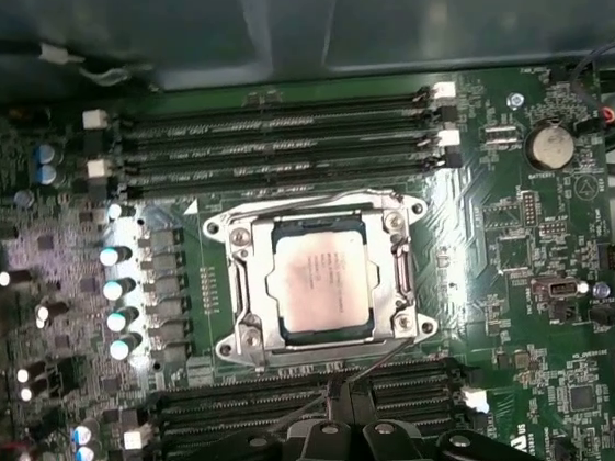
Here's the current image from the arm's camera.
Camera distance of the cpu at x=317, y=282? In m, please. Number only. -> 0.19
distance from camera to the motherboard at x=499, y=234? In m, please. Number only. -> 0.20
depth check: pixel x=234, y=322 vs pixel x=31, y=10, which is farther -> pixel x=234, y=322
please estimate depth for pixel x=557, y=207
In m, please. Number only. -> 0.21
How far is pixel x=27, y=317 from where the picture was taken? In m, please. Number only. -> 0.20
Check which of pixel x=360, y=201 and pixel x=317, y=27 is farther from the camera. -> pixel x=360, y=201
